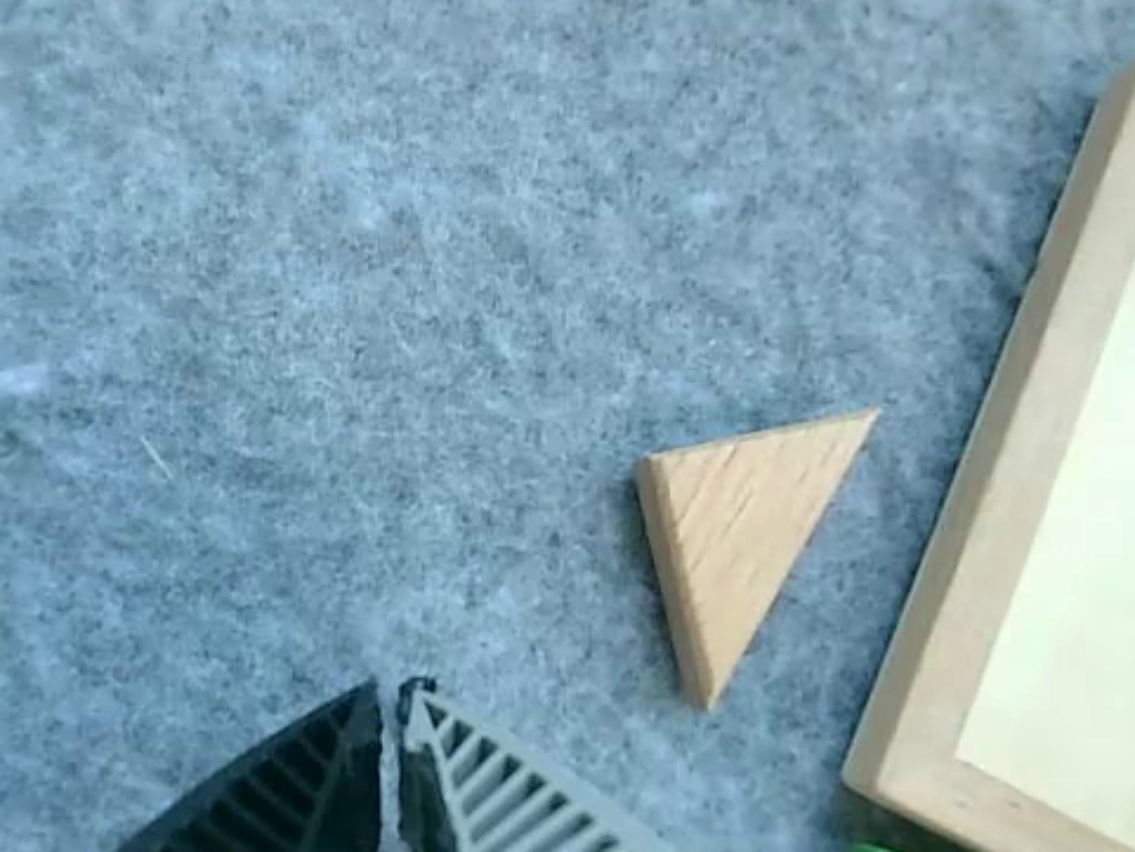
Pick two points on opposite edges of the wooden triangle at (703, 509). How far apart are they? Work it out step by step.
Real size ≈ 2.4 cm
Edges: (638, 473), (794, 561)
Apparent size = √((794 - 638)² + (561 - 473)²) = 179 px
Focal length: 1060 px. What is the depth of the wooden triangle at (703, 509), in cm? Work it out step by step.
Depth = focal length × real size / apparent size = 1060 × 2.4 / 179 = 14.2 cm
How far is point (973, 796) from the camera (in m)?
0.142
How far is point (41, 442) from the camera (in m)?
0.132
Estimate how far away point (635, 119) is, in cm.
15.2
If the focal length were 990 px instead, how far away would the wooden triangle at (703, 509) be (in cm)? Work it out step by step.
Depth = focal length × real size / apparent size = 990 × 2.4 / 179 = 13.3 cm
